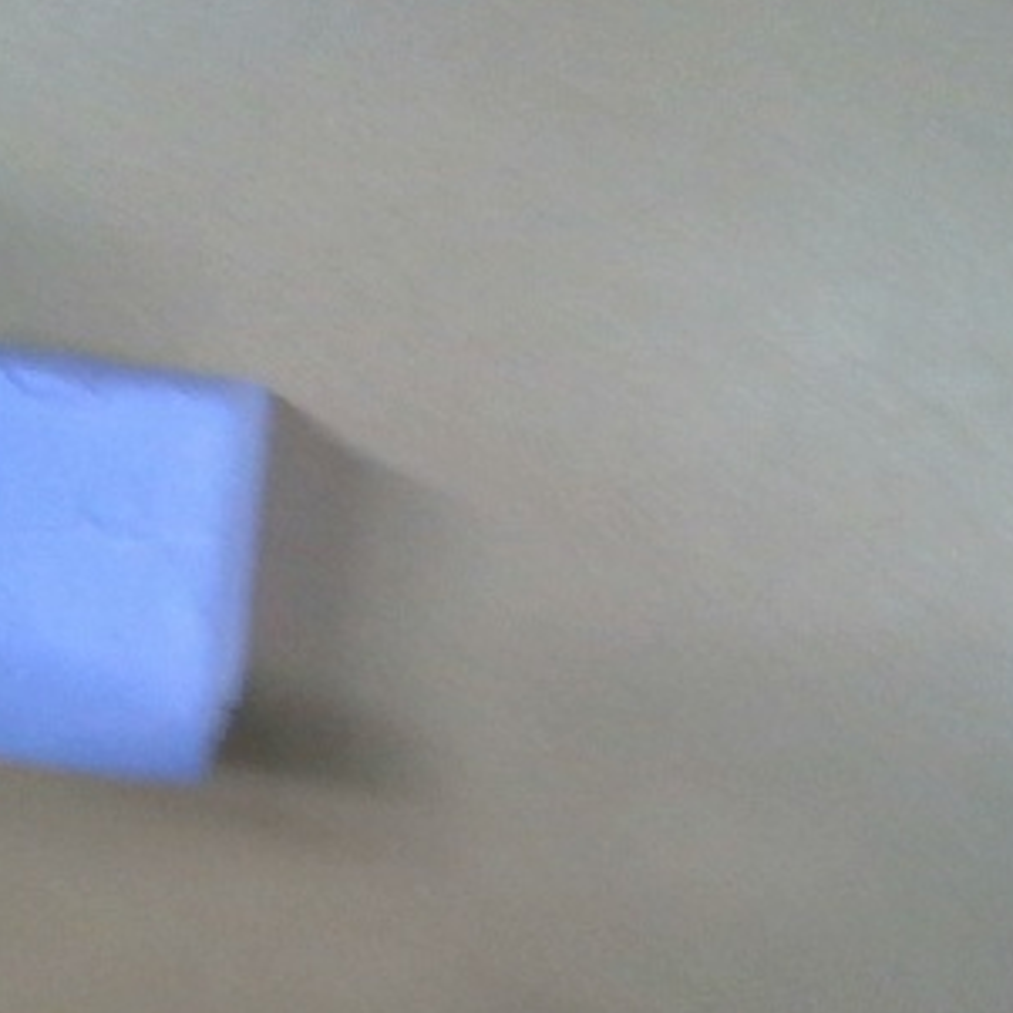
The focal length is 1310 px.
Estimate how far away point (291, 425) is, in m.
0.245
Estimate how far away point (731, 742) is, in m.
0.263
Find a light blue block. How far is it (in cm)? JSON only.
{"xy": [45, 516], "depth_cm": 18.7}
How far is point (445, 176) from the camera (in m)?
0.235
